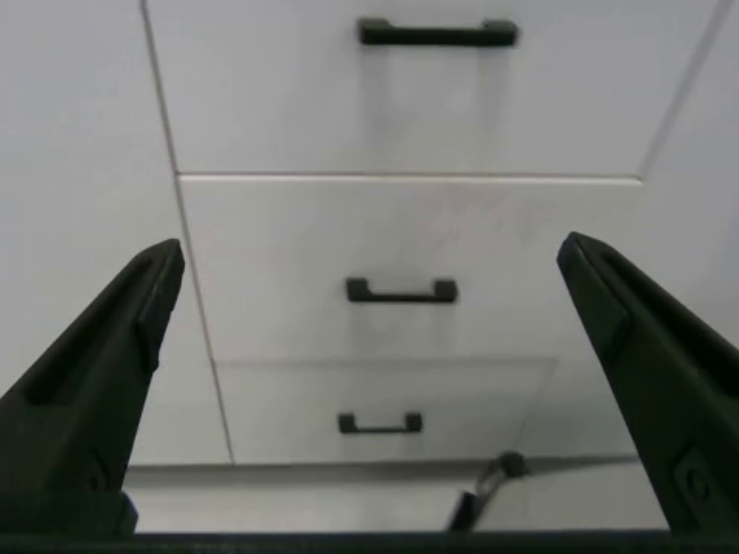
The drawers seen at (x=402, y=230) and the point at (x=90, y=137): distance, in cm? 25.0
Give me the range from the camera to the drawers seen at (x=402, y=230). I need it in cm. 43.1
I'd like to know which is nearer the camera: the point at (x=90, y=137) or the point at (x=0, y=299). point at (x=90, y=137)
how far away is the point at (x=590, y=128) from the camera in this shot
I need it in cm. 39.4
Tell me which of the point at (x=247, y=402) and the point at (x=391, y=137) sits nearer to the lens. point at (x=391, y=137)
Distance from camera to the point at (x=219, y=445): does it exceed 130 cm? no
